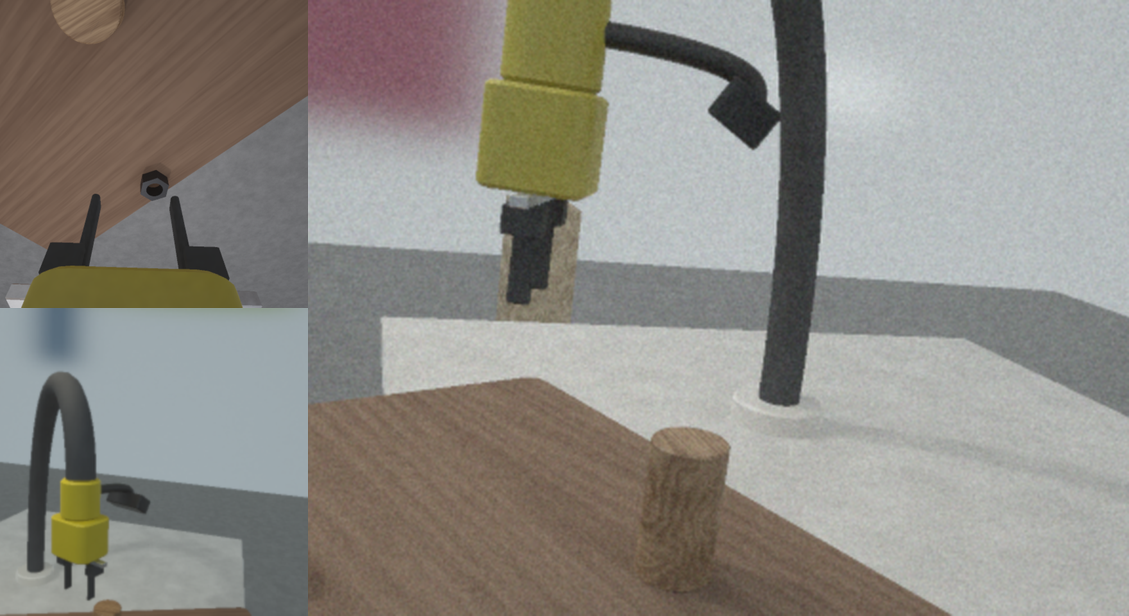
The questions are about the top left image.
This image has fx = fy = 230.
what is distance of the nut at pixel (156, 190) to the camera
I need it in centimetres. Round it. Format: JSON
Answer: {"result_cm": 35}
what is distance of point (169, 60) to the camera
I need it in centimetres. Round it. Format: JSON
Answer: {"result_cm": 26}
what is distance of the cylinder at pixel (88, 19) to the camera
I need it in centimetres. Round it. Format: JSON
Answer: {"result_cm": 16}
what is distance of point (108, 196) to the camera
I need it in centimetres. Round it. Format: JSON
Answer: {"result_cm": 36}
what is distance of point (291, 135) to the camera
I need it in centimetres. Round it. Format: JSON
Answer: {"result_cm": 116}
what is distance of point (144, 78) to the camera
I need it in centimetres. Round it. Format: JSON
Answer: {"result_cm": 27}
